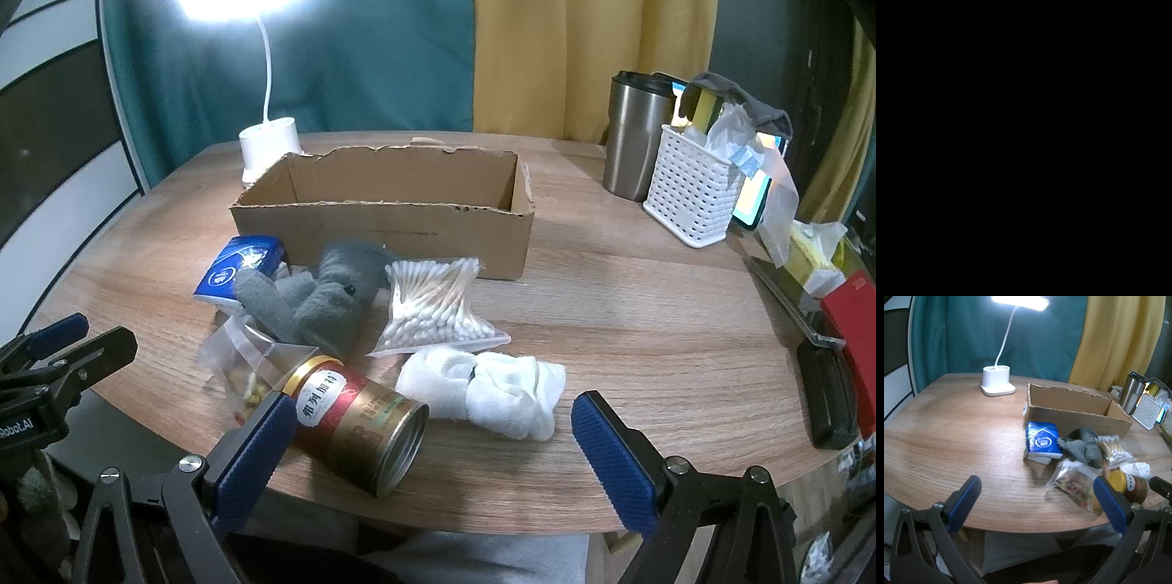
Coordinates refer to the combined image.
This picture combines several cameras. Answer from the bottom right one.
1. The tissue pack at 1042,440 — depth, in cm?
Around 21 cm
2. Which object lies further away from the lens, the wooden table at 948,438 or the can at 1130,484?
The wooden table
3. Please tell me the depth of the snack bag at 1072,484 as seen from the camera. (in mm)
Around 168 mm
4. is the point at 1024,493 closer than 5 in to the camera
No
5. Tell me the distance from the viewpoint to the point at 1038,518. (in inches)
Around 6 in
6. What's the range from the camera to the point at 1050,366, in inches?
Around 21 in
